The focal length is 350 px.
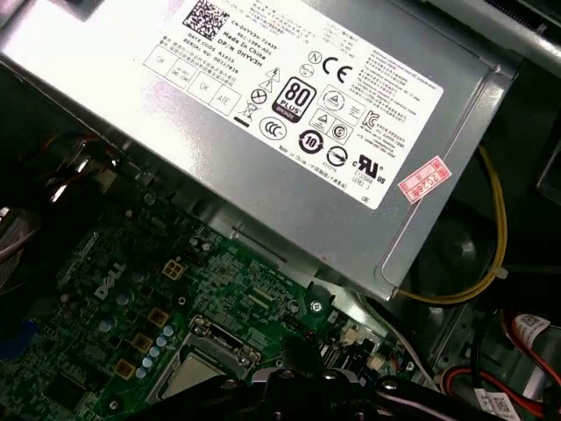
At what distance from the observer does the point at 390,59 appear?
102 millimetres

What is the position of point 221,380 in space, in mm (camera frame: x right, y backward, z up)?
(-18, -106, -51)

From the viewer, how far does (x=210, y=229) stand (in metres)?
0.23

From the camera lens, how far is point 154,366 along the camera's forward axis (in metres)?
0.22

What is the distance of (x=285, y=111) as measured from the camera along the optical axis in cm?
9.8

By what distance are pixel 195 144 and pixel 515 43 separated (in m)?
0.09

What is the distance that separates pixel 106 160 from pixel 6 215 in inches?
2.24

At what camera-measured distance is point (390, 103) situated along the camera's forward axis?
10.0cm

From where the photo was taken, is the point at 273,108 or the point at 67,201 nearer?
the point at 273,108

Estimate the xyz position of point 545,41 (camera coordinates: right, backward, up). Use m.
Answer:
(0.073, -0.095, 0.048)

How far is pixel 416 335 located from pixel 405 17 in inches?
8.14

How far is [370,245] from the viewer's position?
3.72 inches

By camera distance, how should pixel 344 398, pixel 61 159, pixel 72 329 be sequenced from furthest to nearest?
pixel 72 329
pixel 61 159
pixel 344 398

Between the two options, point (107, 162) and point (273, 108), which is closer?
point (273, 108)

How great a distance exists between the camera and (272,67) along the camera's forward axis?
0.10 metres

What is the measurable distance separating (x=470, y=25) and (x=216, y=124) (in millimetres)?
78

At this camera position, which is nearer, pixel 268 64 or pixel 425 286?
pixel 268 64

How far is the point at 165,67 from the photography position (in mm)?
97

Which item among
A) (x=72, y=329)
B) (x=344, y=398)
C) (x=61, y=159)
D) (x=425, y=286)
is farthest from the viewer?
(x=425, y=286)

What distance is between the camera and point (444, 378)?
0.21m

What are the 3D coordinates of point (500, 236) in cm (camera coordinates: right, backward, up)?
(10.7, -16.7, -1.0)

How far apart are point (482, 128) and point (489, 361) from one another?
20.5 cm
